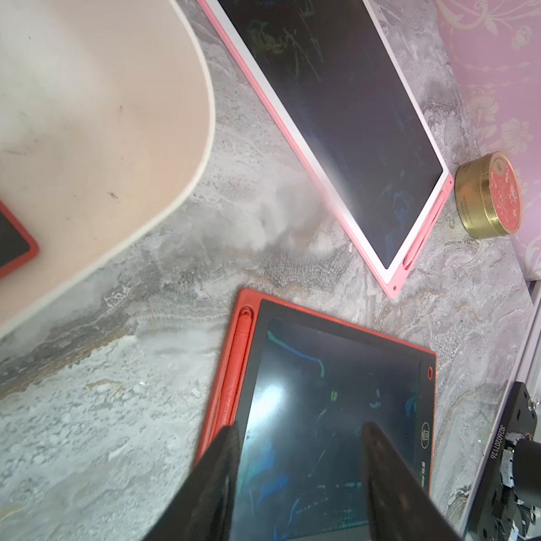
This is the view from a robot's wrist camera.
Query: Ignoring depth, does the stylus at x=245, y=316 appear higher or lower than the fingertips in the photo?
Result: Higher.
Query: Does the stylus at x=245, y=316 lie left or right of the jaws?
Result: Left.
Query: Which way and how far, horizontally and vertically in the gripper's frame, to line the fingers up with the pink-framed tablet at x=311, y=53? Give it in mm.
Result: 9 millimeters to the right, 121 millimeters up.
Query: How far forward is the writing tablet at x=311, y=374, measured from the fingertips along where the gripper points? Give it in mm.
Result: 96 millimeters.
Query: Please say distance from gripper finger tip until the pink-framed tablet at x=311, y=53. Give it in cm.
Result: 26.4 centimeters.
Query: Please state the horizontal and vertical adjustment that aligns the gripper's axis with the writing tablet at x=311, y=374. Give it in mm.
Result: 8 millimeters to the right, 72 millimeters down.
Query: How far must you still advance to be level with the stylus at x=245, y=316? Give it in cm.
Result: 9.2 centimeters.
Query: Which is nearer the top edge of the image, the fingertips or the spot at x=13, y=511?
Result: The fingertips.
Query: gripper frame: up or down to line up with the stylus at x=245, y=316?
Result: Down.
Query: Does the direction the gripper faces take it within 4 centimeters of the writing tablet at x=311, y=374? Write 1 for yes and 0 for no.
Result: 0
